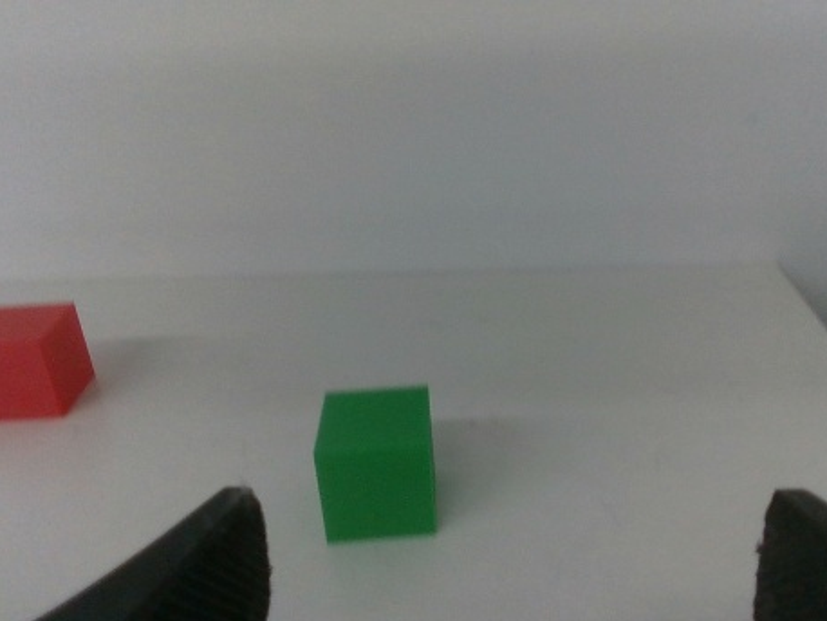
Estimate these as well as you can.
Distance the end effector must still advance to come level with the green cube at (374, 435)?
Approx. 22.4 cm.
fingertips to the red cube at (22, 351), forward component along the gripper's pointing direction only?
Approx. 32.5 cm.
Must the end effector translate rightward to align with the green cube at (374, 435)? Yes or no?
No.
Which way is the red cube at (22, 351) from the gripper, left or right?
Left.
